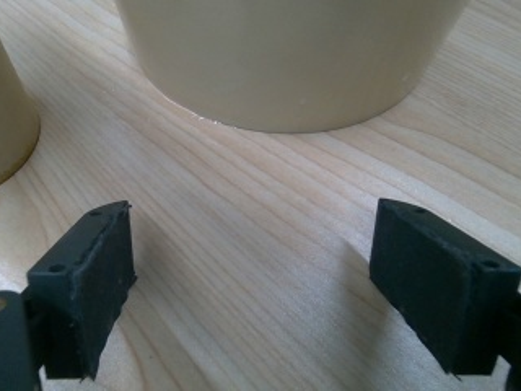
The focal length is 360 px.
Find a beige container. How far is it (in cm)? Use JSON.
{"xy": [277, 65], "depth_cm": 10.6}
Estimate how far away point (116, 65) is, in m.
0.15
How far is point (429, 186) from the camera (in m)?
0.12
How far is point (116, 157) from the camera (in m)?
0.13
